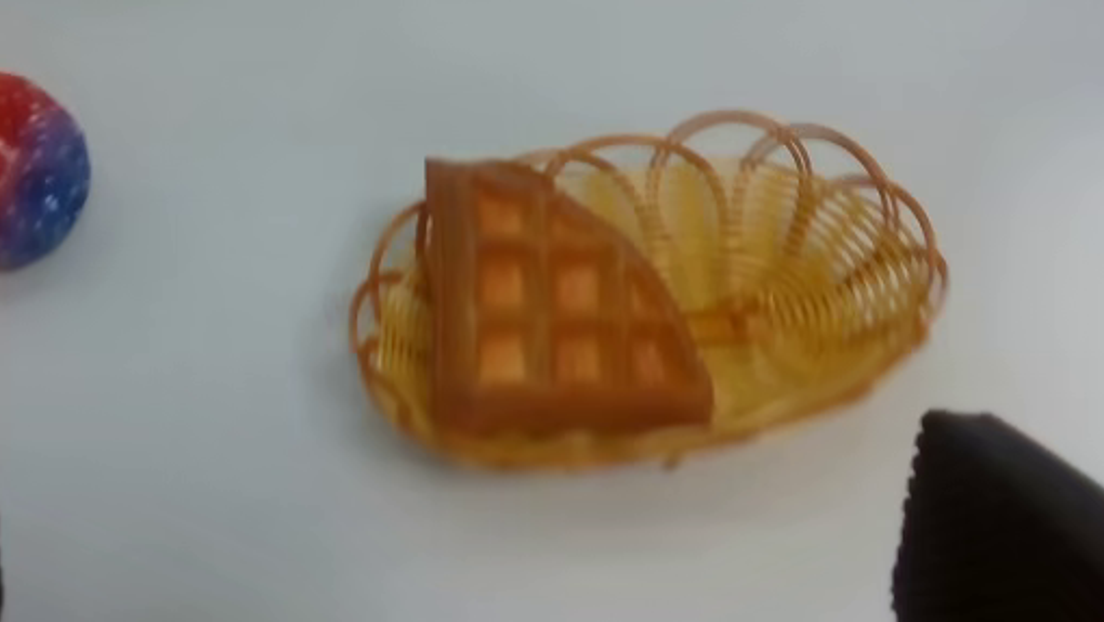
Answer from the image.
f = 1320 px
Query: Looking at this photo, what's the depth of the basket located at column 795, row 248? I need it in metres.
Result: 0.44 metres or so.
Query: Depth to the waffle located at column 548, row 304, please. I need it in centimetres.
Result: About 38 centimetres.
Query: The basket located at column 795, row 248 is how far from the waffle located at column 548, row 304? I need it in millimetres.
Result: I'd say 105 millimetres.
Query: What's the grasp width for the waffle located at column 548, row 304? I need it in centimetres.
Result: Just about 7 centimetres.
